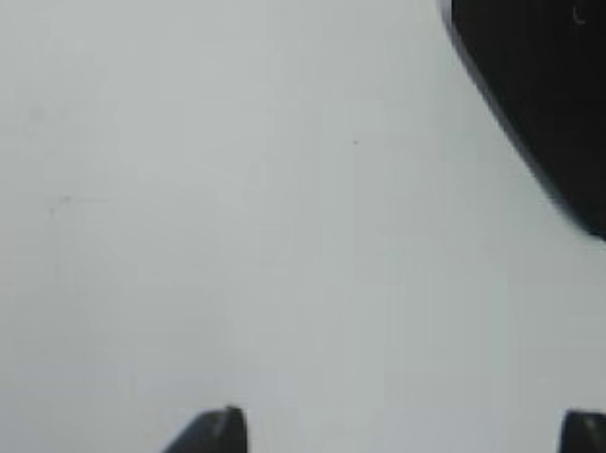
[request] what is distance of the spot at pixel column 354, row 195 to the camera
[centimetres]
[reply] 40.5 cm.
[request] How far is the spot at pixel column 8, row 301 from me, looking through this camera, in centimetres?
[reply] 37.0 cm.
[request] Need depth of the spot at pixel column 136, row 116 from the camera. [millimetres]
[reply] 425 mm.
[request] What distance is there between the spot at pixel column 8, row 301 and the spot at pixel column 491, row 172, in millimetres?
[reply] 206 mm.
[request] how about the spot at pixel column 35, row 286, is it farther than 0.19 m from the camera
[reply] Yes.
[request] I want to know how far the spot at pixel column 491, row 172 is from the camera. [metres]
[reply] 0.415 m.
